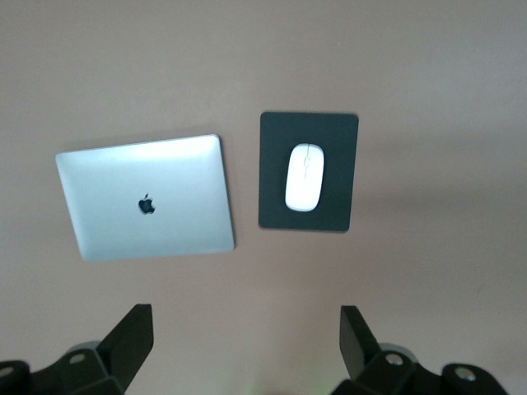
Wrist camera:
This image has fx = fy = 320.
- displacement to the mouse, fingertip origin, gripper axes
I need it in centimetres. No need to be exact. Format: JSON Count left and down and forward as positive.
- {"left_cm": -8, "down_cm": -10, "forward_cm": 38}
